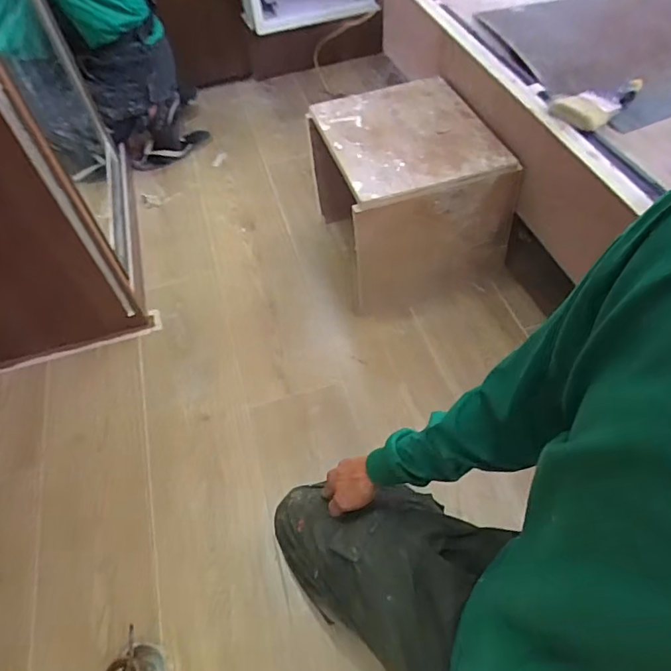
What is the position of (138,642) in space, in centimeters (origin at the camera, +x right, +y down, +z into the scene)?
(-30.4, 47.3, 80.6)

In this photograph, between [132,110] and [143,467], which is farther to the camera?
[132,110]

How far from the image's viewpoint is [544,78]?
1041 mm

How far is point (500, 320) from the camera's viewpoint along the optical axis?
1.139 m

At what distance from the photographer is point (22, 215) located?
3.123 feet

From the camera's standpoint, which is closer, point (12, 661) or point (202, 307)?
point (12, 661)

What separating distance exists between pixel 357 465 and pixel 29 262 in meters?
0.788

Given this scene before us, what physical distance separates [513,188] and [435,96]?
297mm

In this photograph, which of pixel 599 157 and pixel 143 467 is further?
pixel 143 467

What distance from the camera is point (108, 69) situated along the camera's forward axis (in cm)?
130.0

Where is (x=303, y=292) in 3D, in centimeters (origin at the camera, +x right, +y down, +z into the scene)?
(-7.6, -10.3, 124.2)

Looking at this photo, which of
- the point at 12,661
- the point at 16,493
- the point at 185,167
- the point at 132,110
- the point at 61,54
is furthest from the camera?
the point at 185,167

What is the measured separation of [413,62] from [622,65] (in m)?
0.511

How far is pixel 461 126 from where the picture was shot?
41.51 inches

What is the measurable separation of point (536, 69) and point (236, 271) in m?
0.791

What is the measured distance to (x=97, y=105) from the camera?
1.341 metres

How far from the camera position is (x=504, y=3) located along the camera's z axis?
3.984 feet

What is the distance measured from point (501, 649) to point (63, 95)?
138.7cm

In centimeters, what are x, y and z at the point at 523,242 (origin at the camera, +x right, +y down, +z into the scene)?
(43.7, -21.6, 121.2)

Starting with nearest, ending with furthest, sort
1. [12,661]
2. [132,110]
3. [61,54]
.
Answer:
[12,661] → [61,54] → [132,110]

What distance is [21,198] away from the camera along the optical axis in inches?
36.32

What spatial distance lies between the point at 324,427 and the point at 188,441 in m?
0.267

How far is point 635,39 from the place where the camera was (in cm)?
104.7
